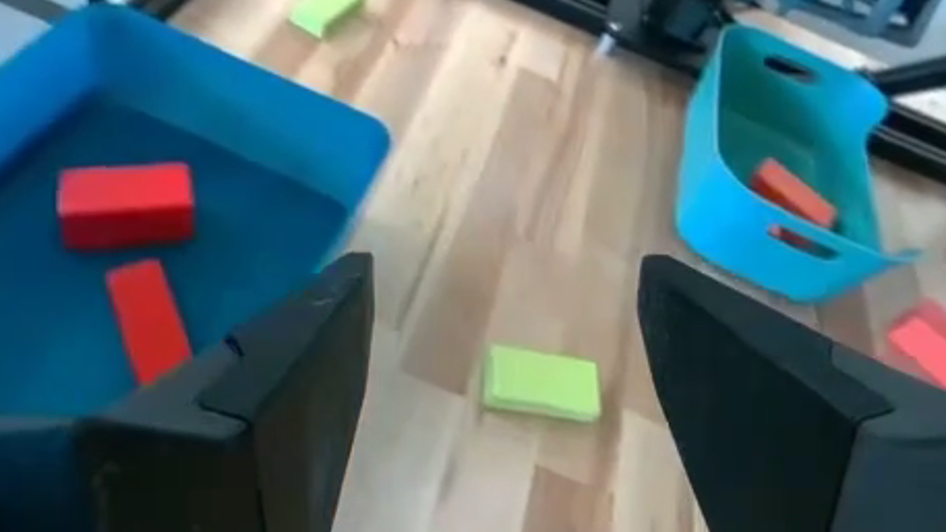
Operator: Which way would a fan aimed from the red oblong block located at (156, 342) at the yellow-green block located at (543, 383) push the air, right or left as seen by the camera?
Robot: right
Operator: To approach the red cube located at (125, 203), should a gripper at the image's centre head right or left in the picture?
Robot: left
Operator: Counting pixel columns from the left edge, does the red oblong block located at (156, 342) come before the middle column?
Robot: yes
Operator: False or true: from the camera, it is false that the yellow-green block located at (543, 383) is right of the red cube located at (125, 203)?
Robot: false
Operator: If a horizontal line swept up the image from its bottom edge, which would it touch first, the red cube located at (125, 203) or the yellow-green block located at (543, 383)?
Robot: the yellow-green block
